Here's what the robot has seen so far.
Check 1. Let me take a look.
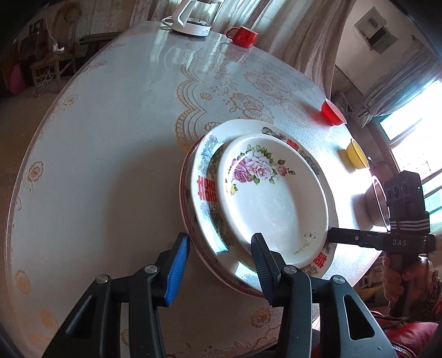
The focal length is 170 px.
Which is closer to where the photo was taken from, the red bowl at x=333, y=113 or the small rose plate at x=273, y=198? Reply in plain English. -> That would be the small rose plate.
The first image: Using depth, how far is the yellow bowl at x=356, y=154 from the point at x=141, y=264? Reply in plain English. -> It's about 57.5 centimeters.
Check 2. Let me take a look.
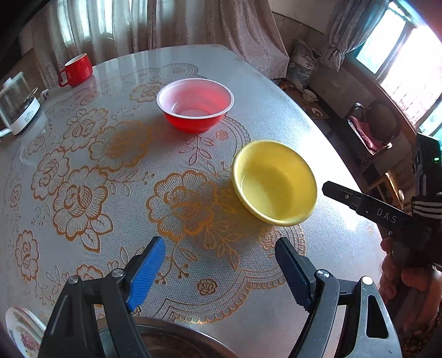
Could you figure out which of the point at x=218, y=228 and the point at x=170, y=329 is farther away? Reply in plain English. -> The point at x=218, y=228 sits farther back.
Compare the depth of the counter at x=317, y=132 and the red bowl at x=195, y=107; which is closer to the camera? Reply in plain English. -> It's the red bowl.
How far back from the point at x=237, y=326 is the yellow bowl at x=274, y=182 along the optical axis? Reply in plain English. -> 8.5 centimeters farther.
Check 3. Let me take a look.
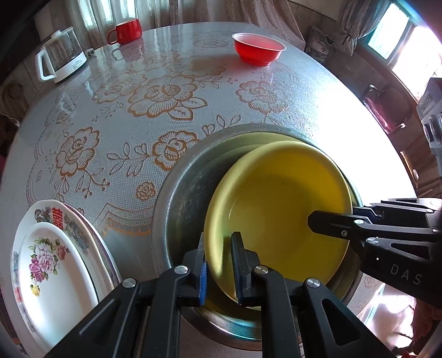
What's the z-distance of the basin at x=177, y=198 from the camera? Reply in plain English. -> Estimated at 11.1 centimeters.
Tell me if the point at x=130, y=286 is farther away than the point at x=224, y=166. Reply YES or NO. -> NO
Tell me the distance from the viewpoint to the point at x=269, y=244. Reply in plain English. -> Its depth is about 12.8 centimeters.
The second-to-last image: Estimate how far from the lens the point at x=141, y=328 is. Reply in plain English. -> Somewhere near 9.7 centimeters.
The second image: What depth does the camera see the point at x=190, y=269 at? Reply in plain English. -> The camera is 17.5 centimeters from the point at x=190, y=269.
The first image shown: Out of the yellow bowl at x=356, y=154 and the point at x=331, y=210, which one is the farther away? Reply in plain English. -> The yellow bowl at x=356, y=154 is more distant.
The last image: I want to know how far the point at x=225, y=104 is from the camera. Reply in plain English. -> I'd say 21.7 centimeters.
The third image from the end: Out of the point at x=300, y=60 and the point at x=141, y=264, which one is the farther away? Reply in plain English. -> The farther one is the point at x=300, y=60.
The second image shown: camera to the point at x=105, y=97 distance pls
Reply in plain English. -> Close to 27.7 centimeters.
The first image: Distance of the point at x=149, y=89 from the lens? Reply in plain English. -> It's 20.6 centimeters away.
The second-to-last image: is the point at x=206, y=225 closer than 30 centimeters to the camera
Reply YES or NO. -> YES
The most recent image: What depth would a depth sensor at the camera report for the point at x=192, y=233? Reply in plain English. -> That's 12.1 centimeters.
